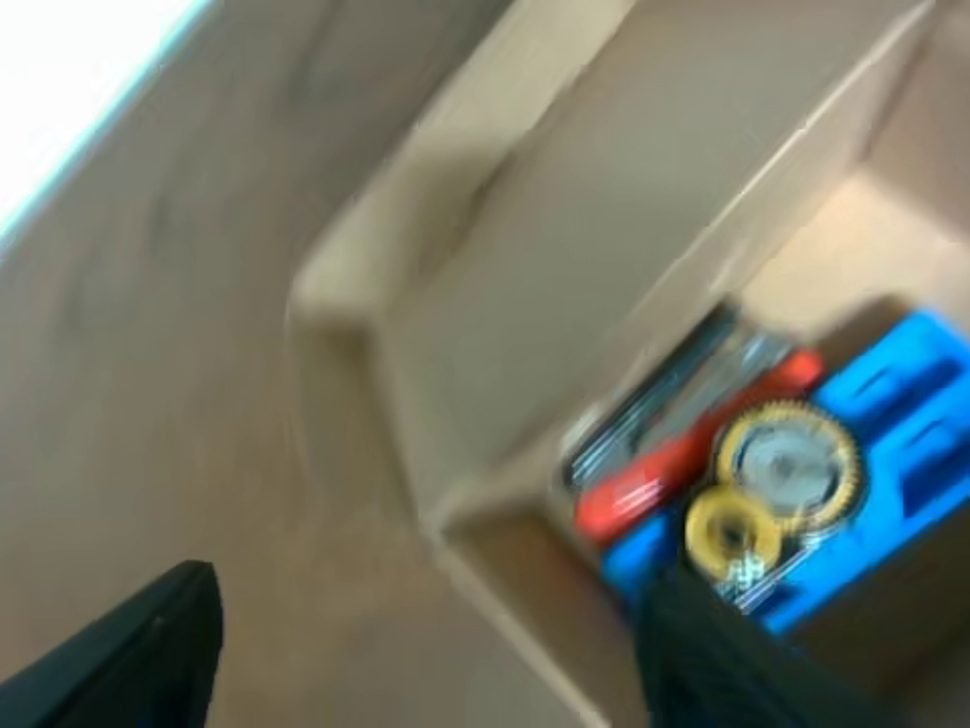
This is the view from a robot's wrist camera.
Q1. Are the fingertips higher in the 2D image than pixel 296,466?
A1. No.

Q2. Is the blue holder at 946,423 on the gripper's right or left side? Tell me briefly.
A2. It's right for the blue holder at 946,423.

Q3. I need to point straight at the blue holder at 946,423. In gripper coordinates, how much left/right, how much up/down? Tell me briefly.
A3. Go 17.1 centimetres right and 3.8 centimetres down.

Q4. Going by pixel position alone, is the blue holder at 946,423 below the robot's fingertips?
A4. No.

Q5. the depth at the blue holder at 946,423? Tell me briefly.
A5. 21.1 centimetres from the camera.

